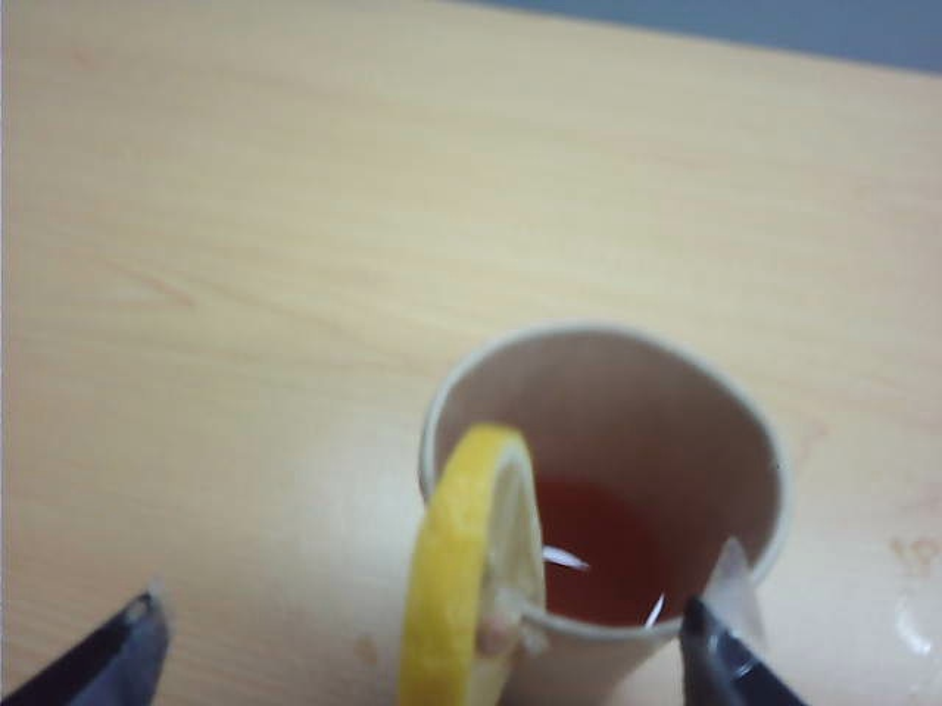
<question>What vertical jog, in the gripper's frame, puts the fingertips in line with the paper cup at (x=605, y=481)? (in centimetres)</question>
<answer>down: 4.4cm</answer>
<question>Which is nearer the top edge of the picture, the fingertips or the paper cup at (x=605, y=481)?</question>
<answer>the paper cup at (x=605, y=481)</answer>
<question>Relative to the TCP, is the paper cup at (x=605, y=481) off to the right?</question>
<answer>yes</answer>
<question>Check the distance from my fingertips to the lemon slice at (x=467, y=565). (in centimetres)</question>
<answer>1.2cm</answer>
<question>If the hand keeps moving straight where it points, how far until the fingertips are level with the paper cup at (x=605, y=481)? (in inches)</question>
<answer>3.3in</answer>
